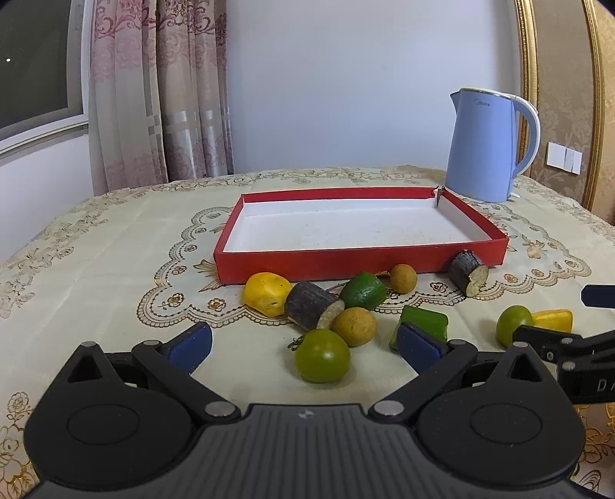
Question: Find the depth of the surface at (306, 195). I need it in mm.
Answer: Maybe 419 millimeters.

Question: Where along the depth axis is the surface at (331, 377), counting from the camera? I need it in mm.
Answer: I'd say 166 millimeters.

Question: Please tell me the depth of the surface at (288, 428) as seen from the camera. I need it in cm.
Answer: It's about 5.4 centimeters away.

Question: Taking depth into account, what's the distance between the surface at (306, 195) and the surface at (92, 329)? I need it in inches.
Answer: ~13.0 inches

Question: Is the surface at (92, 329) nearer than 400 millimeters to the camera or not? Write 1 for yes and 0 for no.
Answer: 1

